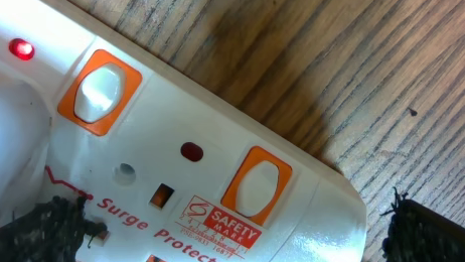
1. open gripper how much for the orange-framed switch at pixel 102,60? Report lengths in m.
0.016 meters
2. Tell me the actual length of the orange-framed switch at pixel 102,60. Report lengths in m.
0.022 meters
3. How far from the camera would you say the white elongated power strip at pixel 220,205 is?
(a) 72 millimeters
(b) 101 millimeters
b
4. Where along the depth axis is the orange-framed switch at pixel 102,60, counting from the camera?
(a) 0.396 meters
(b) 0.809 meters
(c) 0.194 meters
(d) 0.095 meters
d
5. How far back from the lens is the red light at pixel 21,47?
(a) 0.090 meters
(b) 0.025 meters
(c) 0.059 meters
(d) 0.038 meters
a
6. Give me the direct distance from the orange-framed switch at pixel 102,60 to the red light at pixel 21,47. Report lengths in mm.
21 millimeters
